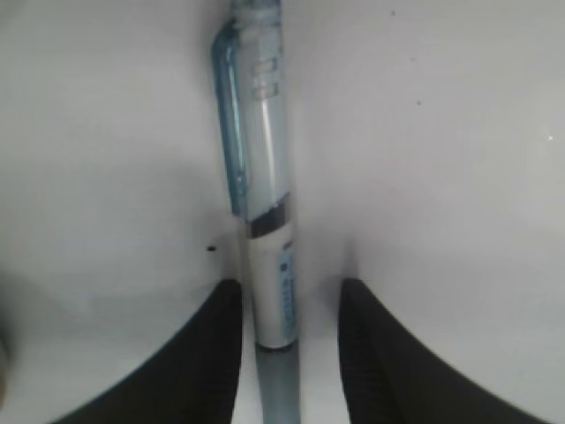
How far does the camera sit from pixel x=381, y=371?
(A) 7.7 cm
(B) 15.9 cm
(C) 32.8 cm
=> A
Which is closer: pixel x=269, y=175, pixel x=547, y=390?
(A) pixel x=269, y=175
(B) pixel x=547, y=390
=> A
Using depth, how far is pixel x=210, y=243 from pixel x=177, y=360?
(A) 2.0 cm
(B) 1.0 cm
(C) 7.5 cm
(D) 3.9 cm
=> D
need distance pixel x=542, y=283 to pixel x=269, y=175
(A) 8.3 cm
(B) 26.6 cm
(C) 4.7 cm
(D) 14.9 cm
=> A
